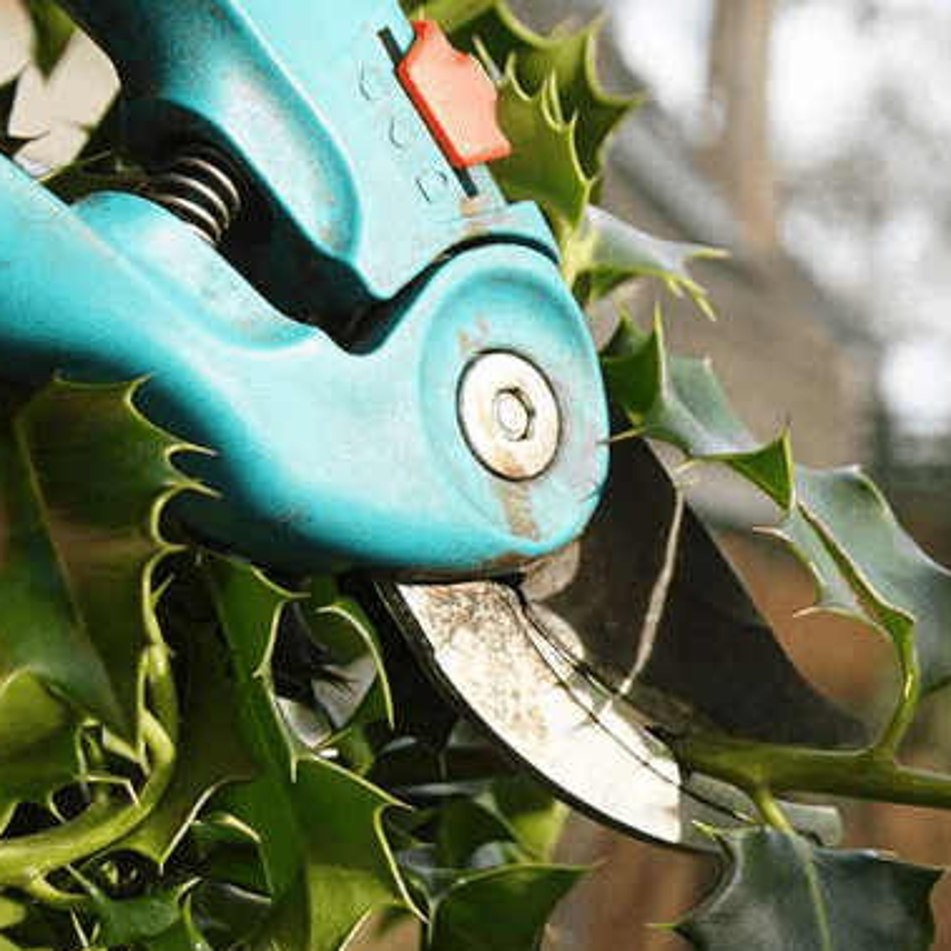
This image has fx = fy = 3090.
Which object, the red safety latch @ 452,99 or the surface at 28,663, has more distance to the camera?
red safety latch @ 452,99
what depth is the metal blade @ 623,666 at
Answer in inches. No need to be exact. Digits only.
14
how far away is the teal handle @ 249,360 from the camera in this shot
Answer in inches. No need to be exact. Digits only.
12
For this image, determine the depth of the surface at 538,721. Answer in inches. No need to be exact. Digits only.
13
Distance from camera to the surface at 297,51: does it exceed 7 inches? (Y/N)
Y
